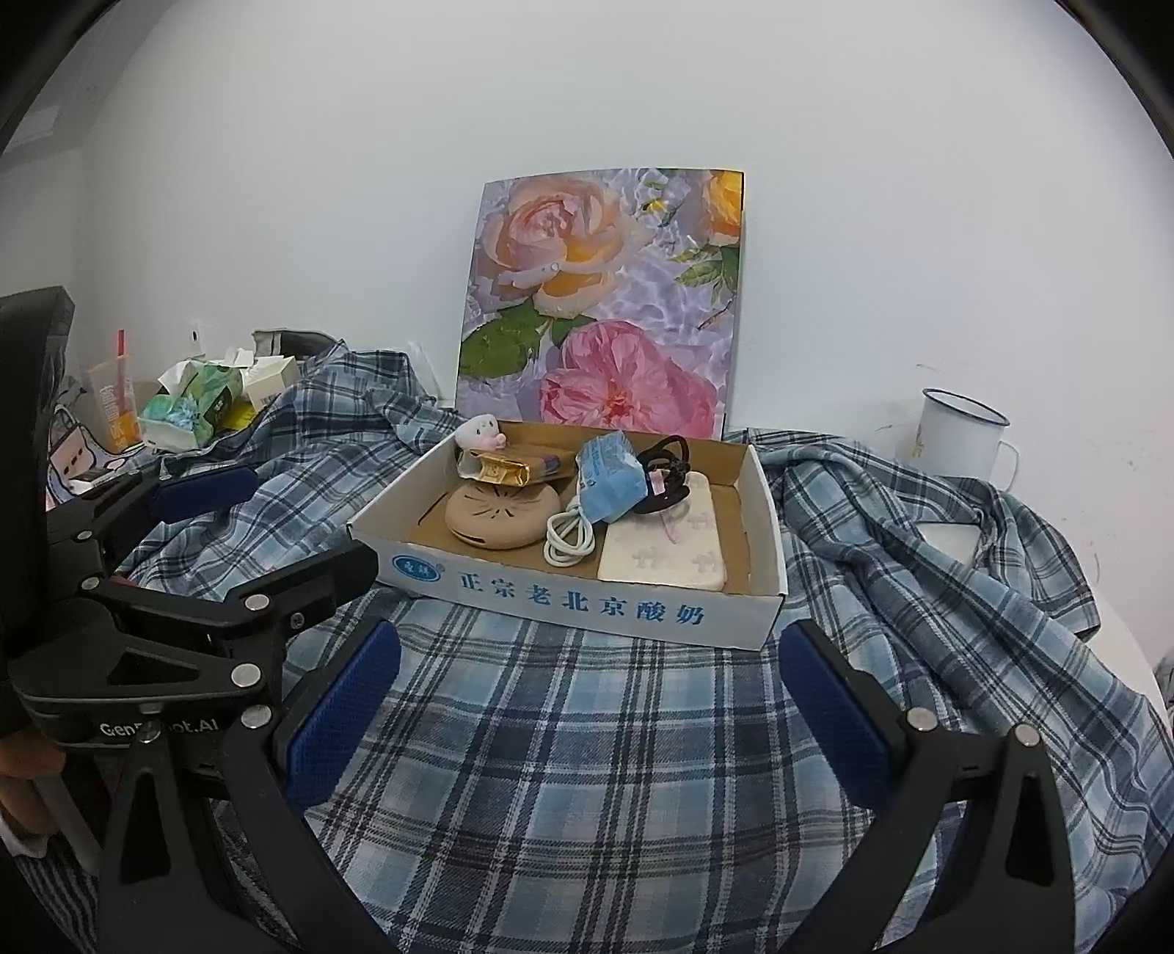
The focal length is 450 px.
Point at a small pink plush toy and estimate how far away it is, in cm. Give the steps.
Position in the image: (478, 432)
Edges: (455, 431), (500, 431)
Apparent size = 500 − 455 = 45 px
True size ≈ 3.7 cm
Distance = focal length × true size / apparent size = 450 × 3.7 / 45 = 37.0 cm
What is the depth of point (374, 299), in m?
0.57
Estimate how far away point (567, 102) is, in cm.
39.3
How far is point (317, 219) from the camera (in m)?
0.54
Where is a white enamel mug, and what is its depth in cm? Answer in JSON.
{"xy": [960, 432], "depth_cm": 31.5}
